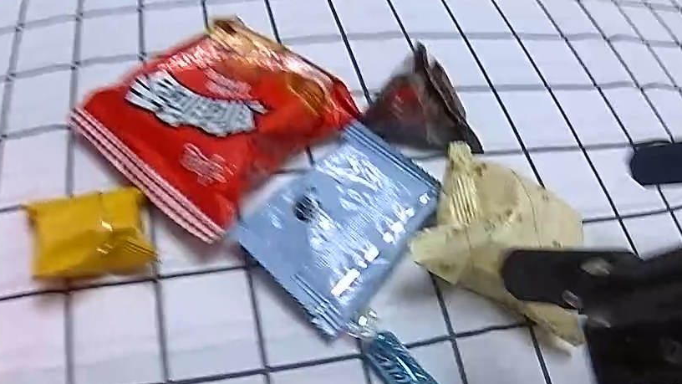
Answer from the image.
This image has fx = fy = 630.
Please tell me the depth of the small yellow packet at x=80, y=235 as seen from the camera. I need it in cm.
24.0
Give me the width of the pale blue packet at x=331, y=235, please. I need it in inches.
2.1
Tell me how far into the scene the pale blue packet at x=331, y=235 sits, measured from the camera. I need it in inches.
10.0
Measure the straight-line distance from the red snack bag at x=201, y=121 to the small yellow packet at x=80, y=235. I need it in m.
0.073
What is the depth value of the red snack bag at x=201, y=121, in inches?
10.5
